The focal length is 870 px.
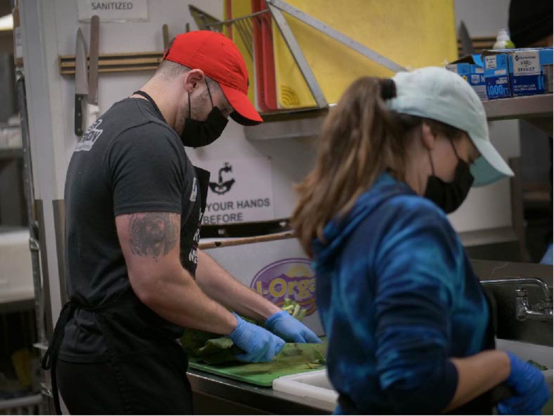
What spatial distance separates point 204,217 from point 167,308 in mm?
1019

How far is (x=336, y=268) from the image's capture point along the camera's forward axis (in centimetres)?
136

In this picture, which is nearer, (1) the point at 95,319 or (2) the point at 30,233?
(1) the point at 95,319

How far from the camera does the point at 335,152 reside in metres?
1.38

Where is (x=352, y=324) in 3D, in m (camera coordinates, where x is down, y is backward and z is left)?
(0.18, -1.32, -0.11)

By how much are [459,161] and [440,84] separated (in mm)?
135

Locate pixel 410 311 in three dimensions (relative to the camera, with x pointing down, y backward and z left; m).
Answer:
(0.14, -1.21, -0.19)

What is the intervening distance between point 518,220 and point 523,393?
2.21m

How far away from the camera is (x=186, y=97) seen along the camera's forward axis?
89.2 inches

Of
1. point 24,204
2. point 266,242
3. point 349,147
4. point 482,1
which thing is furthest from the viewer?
point 24,204

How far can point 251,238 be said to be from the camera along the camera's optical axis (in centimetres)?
288

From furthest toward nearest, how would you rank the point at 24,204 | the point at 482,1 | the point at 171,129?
1. the point at 24,204
2. the point at 482,1
3. the point at 171,129

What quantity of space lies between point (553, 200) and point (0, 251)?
2.85 meters

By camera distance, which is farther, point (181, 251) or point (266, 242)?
point (266, 242)

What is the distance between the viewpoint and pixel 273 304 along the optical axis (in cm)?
270

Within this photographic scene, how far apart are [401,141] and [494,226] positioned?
7.40ft

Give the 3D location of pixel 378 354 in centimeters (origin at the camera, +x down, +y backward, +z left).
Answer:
(21, -125, -15)

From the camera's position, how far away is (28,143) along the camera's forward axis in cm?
317

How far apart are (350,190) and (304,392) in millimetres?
901

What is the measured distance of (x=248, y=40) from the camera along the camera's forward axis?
2982 mm

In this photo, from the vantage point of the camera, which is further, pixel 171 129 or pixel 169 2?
pixel 169 2

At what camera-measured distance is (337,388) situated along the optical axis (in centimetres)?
140

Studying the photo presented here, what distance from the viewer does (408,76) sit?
142 centimetres
